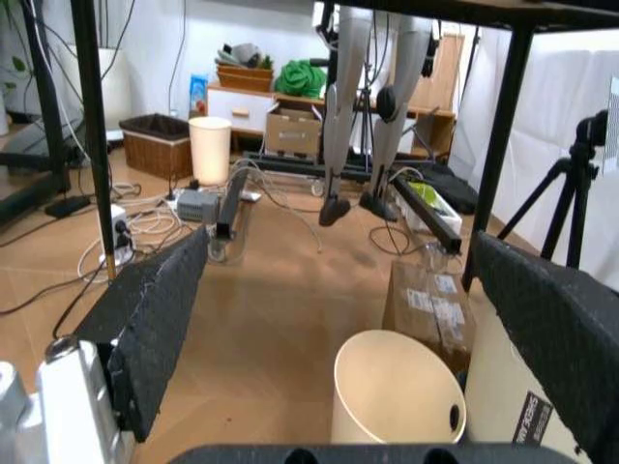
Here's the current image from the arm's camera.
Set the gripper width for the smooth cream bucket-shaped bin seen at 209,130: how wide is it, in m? 0.21 meters
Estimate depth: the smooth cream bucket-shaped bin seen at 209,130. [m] 1.76 meters
